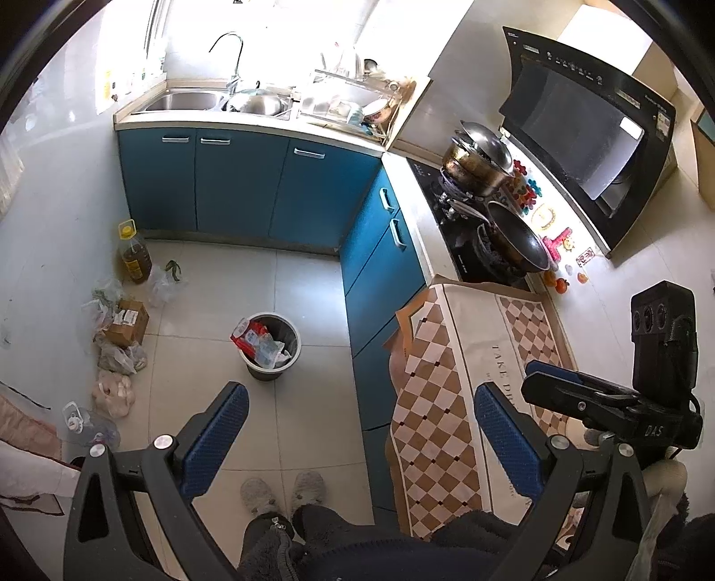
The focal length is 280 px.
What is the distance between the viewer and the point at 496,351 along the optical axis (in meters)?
0.642

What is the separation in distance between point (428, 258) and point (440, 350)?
253mm

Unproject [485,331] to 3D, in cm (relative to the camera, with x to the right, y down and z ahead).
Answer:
(33.6, 8.6, 66.0)

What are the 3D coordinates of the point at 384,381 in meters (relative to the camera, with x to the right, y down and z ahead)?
(0.093, 0.284, 0.914)

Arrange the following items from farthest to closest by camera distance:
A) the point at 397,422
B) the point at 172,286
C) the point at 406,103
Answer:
the point at 172,286, the point at 406,103, the point at 397,422

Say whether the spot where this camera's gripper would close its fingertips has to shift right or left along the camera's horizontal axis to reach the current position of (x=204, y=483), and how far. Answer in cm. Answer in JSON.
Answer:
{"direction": "left", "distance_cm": 5.3}

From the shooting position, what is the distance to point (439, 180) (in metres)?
1.038

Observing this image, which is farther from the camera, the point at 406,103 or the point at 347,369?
the point at 347,369

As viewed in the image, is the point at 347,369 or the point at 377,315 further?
the point at 347,369

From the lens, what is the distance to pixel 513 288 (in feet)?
2.665

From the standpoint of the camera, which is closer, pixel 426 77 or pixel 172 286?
pixel 426 77

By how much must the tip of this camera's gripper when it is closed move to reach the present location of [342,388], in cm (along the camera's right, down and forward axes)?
(-7.1, 37.5, 107.7)

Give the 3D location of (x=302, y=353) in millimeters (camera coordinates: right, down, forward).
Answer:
(-258, 253, 1227)

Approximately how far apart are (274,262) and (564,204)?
4.707 feet

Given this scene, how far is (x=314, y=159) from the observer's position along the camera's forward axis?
1007 millimetres

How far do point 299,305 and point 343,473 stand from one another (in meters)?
0.833

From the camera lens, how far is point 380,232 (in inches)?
40.97

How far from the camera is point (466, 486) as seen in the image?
0.477m

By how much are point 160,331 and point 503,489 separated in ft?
4.600

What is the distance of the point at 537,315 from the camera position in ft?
2.706

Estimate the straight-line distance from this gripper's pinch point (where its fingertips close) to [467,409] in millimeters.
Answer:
513

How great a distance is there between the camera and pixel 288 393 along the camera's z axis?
1103 mm

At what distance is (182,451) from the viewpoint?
0.064m

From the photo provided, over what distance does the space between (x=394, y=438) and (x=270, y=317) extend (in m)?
0.638

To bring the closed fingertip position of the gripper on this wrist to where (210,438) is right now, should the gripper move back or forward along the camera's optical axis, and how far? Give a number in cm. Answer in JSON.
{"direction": "back", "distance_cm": 5.3}

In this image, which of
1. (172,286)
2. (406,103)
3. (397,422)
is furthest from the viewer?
(172,286)

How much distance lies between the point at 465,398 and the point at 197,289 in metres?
1.251
